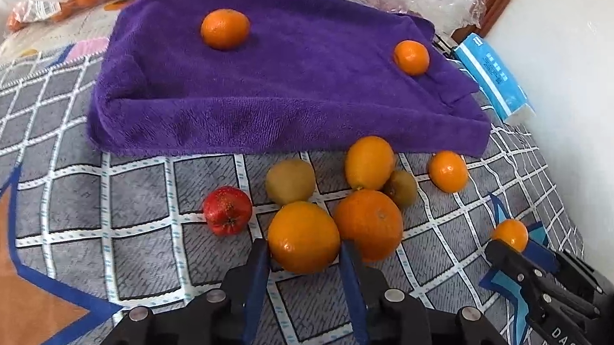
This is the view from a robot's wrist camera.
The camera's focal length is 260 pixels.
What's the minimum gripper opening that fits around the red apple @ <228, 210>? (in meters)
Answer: About 0.024 meters.
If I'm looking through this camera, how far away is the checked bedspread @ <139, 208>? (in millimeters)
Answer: About 118 millimeters.
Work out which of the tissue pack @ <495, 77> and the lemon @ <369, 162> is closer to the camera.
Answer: The lemon.
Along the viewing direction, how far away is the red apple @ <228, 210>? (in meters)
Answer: About 0.117 meters.
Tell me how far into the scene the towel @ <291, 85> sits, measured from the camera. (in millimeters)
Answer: About 195 millimeters.
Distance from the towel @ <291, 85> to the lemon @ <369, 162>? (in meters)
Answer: About 0.091 meters.
